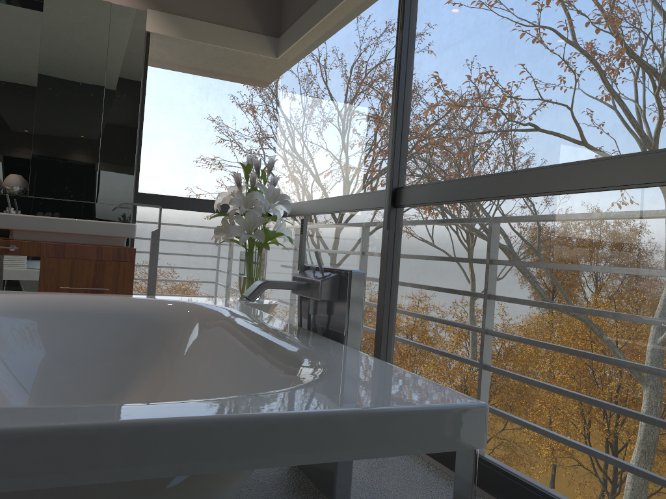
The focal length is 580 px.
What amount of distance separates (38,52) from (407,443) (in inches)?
153

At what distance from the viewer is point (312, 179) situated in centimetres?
554

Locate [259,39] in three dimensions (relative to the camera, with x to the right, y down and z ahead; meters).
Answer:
(-0.54, -1.50, 4.24)

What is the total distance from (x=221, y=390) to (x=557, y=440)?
2931 millimetres

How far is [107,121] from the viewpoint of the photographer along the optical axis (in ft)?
12.5

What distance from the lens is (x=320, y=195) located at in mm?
5320

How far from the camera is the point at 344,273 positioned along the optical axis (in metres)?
1.80

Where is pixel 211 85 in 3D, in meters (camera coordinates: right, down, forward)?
(-1.40, -1.82, 6.63)

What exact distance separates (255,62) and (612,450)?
30.0m

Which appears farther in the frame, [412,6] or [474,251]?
[412,6]

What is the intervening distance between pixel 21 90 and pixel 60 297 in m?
2.06

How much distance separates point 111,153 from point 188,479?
3.18 m

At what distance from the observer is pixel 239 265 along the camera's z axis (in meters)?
3.04

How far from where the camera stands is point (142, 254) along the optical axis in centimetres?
618

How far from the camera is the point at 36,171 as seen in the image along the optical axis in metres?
3.64

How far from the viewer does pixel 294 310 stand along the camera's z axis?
758 centimetres

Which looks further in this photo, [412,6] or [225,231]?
[412,6]

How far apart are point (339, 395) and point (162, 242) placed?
18.0 ft

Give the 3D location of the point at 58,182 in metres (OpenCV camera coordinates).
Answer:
(-1.75, -0.39, 3.69)

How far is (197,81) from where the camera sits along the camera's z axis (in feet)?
21.9

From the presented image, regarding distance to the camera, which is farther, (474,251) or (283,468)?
(474,251)

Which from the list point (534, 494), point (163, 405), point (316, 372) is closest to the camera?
point (163, 405)

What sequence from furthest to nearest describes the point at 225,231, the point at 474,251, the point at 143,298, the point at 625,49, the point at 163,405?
the point at 625,49 → the point at 474,251 → the point at 225,231 → the point at 143,298 → the point at 163,405
